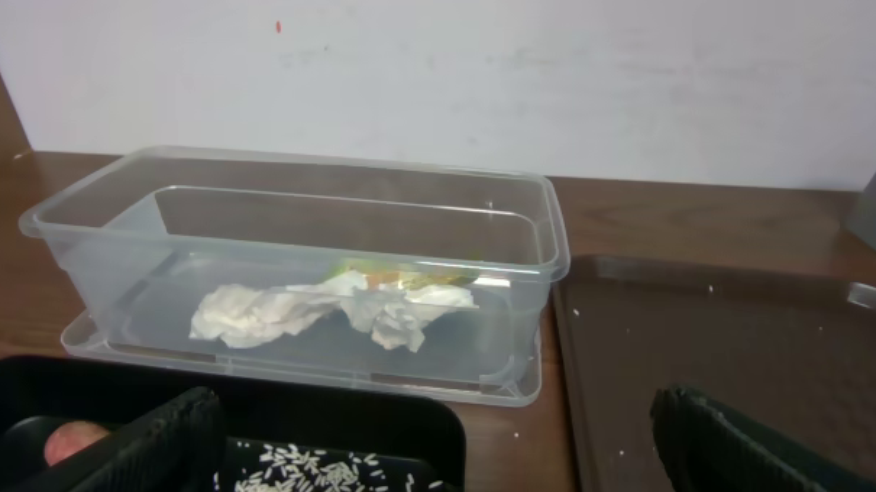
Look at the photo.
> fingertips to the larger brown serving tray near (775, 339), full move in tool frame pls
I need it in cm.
26.2 centimetres right, 15.3 centimetres down and 22.1 centimetres forward
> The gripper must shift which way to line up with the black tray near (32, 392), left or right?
Left
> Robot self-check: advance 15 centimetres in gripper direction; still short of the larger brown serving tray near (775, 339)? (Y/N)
Y
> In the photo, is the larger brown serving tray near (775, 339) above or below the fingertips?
Above
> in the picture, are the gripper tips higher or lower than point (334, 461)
Higher
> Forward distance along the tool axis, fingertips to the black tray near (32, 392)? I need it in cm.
13.3 centimetres
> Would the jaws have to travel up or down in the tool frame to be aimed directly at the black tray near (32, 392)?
Down
